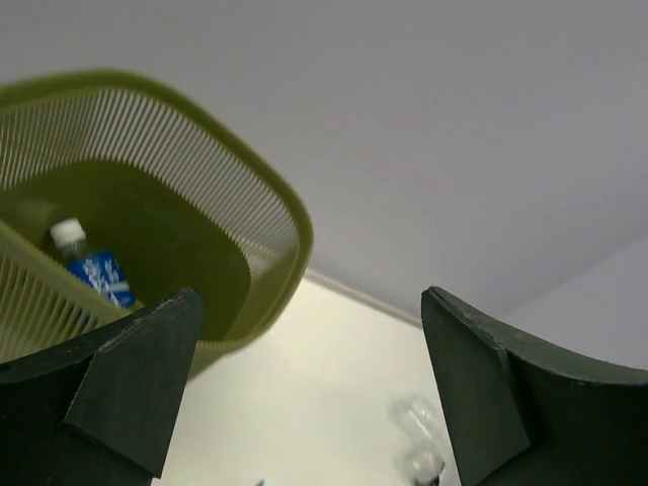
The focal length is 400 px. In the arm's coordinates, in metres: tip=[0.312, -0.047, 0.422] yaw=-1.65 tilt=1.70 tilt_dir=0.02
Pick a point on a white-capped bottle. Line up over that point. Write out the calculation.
White-capped bottle: at (93, 268)
Where the gripper would land: below the picture
Error right in the picture ≈ -0.081 m
Error up in the picture ≈ 0.204 m
Picture right, in the arm's axes = (cos(yaw), sin(yaw)) = (cos(-1.65), sin(-1.65)) = (-0.079, -0.997)
Picture up, in the arm's axes = (-sin(yaw), cos(yaw)) = (0.997, -0.079)
Move = error right × picture right + error up × picture up = -0.081 × (-0.079, -0.997) + 0.204 × (0.997, -0.079) = (0.210, 0.065) m
New position = tip + move = (0.312, -0.047) + (0.210, 0.065) = (0.522, 0.018) m
Distance to move = √(0.210² + 0.065²) = 0.220 m
Lined up already (within 0.02 m)? 0.220 ≥ 0.02, so no
